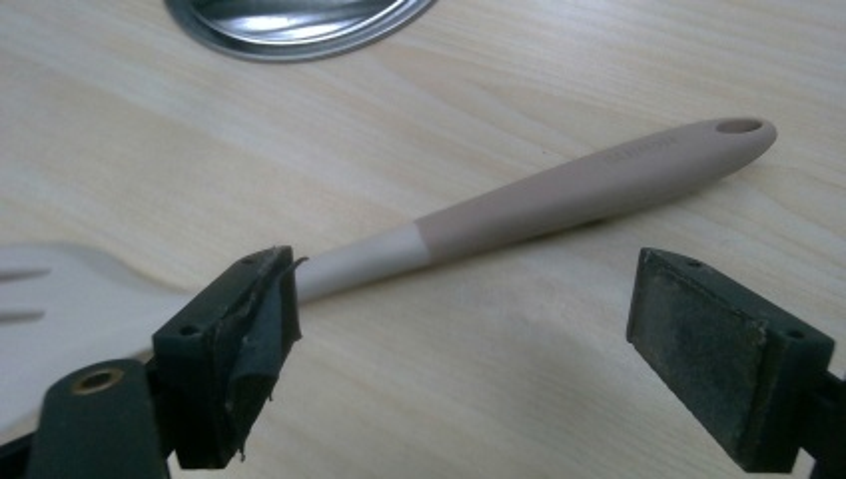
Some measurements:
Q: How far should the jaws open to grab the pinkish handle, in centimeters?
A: Side to side, the width of the pinkish handle is about 2 centimeters.
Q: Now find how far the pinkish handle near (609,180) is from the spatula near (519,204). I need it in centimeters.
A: Taking depth into account, the spatula and the pinkish handle are 3 centimeters apart.
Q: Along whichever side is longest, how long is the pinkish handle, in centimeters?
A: The object referred to as the pinkish handle is roughly 12 centimeters long.
